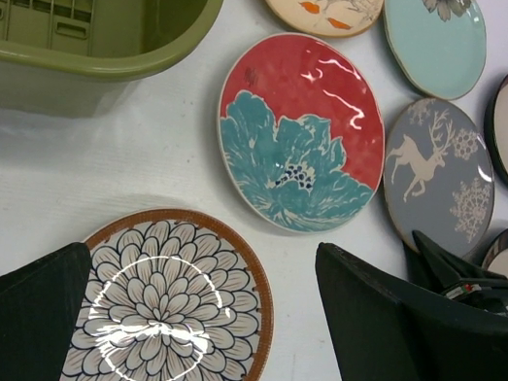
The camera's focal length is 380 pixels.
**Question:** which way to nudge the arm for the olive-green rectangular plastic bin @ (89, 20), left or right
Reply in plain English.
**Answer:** Left, judging by the image.

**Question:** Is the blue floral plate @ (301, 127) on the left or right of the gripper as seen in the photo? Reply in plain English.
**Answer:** Right for the blue floral plate @ (301, 127).

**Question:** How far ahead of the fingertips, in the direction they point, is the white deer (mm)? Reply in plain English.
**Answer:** Approx. 272mm.

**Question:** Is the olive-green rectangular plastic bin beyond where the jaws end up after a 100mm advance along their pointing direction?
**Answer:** yes

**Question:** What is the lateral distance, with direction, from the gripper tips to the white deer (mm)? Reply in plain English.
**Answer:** Approximately 276mm right.

